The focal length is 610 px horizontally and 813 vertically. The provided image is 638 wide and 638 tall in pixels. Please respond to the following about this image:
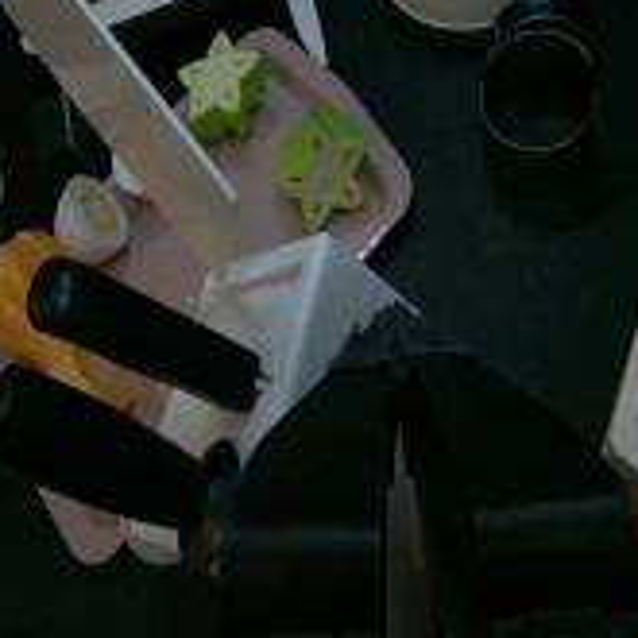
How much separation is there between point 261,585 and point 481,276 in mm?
232

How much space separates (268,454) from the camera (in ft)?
0.287

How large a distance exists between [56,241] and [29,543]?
0.115 m

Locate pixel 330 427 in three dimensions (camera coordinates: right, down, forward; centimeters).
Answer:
(0.2, 1.2, 9.4)

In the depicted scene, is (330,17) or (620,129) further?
(330,17)

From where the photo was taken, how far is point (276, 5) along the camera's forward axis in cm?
37.8

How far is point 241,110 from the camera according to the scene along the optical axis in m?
0.333

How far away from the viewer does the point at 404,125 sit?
32.5 cm

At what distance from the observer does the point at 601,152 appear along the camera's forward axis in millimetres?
287

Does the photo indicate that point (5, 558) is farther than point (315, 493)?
Yes

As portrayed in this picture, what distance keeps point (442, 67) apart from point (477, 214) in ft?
0.247

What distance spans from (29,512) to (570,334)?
0.270 metres

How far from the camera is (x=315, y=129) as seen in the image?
0.301 metres

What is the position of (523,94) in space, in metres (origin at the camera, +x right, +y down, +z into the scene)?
(0.104, -0.085, 0.297)

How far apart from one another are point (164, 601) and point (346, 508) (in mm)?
229

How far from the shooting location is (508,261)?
28.4 centimetres

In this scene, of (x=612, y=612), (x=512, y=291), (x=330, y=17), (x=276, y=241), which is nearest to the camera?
(x=612, y=612)

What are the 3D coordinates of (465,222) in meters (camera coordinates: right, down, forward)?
(0.073, -0.036, 0.296)

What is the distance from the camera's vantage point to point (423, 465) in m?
0.119

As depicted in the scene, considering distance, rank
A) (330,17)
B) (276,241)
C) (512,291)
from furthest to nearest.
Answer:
1. (330,17)
2. (276,241)
3. (512,291)

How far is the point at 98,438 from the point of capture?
11.8cm

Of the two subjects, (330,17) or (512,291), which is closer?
(512,291)

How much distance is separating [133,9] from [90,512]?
219 millimetres
